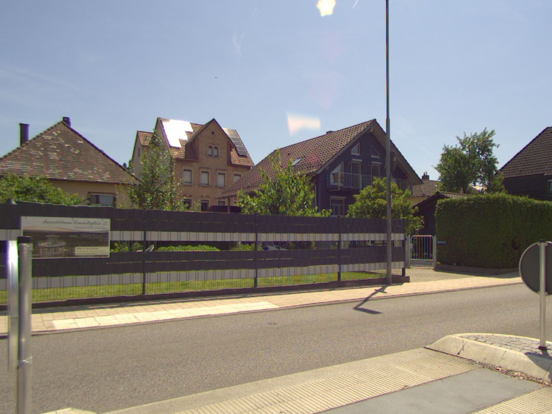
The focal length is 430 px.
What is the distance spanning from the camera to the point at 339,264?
11276mm

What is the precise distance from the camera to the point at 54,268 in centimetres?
776

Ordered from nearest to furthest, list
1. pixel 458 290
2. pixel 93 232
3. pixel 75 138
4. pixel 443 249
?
1. pixel 93 232
2. pixel 458 290
3. pixel 443 249
4. pixel 75 138

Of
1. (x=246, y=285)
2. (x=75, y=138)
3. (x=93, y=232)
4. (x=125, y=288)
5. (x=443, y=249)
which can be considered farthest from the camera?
(x=75, y=138)

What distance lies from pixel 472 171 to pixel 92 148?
25.6 meters

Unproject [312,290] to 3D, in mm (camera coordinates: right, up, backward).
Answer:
(855, -1862, -9796)

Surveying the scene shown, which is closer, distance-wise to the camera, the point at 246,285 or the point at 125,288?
the point at 125,288

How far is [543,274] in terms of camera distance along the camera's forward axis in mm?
4741

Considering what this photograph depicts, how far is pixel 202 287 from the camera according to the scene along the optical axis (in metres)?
9.14

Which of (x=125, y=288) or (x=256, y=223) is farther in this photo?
(x=256, y=223)

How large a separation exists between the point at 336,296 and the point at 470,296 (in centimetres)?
321

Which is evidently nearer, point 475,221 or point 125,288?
point 125,288

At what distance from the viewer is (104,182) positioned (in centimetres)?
2949

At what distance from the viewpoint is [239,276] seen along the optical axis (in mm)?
10585

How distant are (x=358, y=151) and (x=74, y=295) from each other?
24.9 meters

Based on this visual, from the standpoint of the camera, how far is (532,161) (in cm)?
3692

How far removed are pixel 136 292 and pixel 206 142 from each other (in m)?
41.7

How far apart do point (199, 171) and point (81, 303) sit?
4131 centimetres

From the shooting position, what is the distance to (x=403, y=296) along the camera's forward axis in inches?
370

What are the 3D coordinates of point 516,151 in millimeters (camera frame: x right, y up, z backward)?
(22615, 4980, -39333)

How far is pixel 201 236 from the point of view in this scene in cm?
923

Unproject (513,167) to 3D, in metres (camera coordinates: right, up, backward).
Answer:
(21.66, 3.49, -38.14)

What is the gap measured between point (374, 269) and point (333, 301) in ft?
16.0
